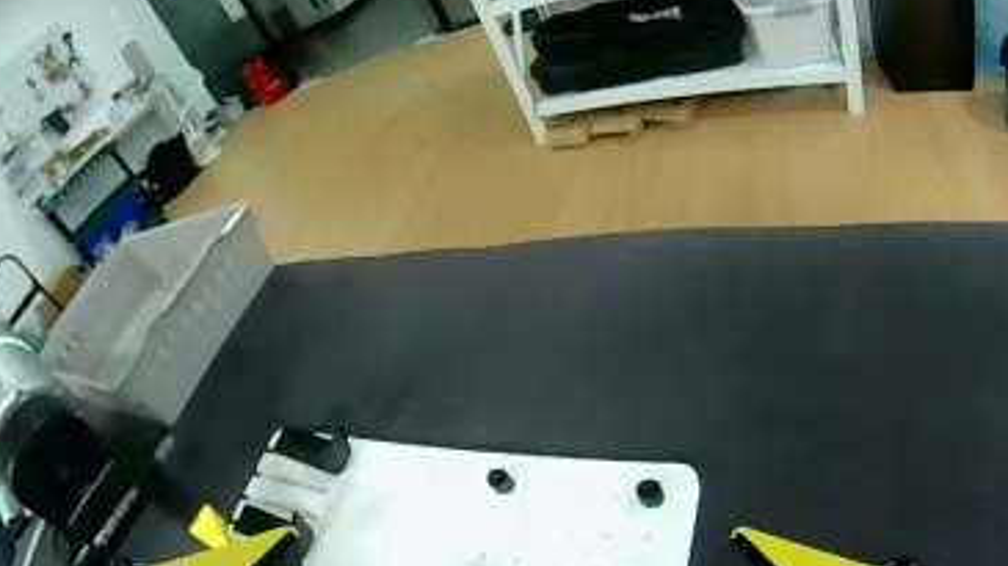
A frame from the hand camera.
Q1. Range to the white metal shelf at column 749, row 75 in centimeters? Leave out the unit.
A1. 167.4

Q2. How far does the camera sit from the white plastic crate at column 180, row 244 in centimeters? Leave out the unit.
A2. 63.5

